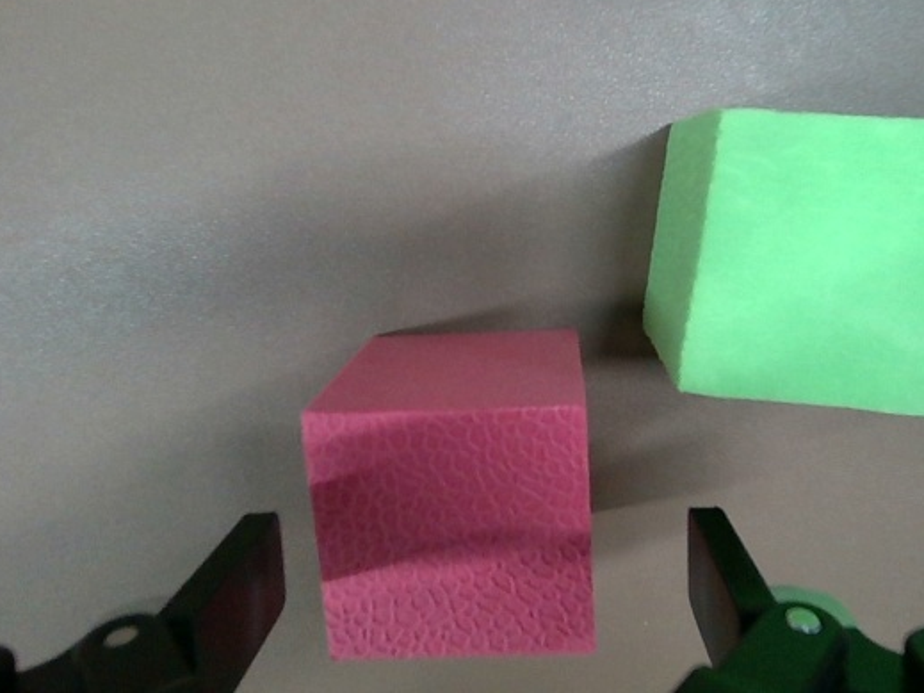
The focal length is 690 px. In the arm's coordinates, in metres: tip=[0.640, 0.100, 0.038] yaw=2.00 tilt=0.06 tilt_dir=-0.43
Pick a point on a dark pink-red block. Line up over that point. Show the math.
Dark pink-red block: at (453, 501)
Spot straight below the gripper: (487, 519)
Gap right in the picture ≈ -0.004 m
Gap up in the picture ≈ 0.016 m
Picture right, in the arm's axes = (cos(yaw), sin(yaw)) = (cos(2.00), sin(2.00)) = (-0.416, 0.909)
Picture up, in the arm's axes = (-sin(yaw), cos(yaw)) = (-0.909, -0.416)
Move = gap right × picture right + gap up × picture up = -0.004 × (-0.416, 0.909) + 0.016 × (-0.909, -0.416) = (-0.013, -0.010) m
Target = tip + move = (0.640, 0.100) + (-0.013, -0.010) = (0.627, 0.090) m
Length of the move = √((-0.013)² + (-0.010)²) = 0.016 m
Lined up already (within 0.02 m)? 0.016 < 0.02, so yes
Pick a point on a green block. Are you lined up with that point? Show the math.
Green block: at (832, 260)
Spot straight below the gripper: (487, 519)
Gap right in the picture ≈ 0.072 m
Gap up in the picture ≈ 0.064 m
Picture right, in the arm's axes = (cos(yaw), sin(yaw)) = (cos(2.00), sin(2.00)) = (-0.416, 0.909)
Picture up, in the arm's axes = (-sin(yaw), cos(yaw)) = (-0.909, -0.416)
Move = gap right × picture right + gap up × picture up = 0.072 × (-0.416, 0.909) + 0.064 × (-0.909, -0.416) = (-0.088, 0.039) m
Target = tip + move = (0.640, 0.100) + (-0.088, 0.039) = (0.552, 0.139) m
Length of the move = √((-0.088)² + 0.039²) = 0.096 m
Lined up (within 0.02 m)? 0.096 ≥ 0.02, so no
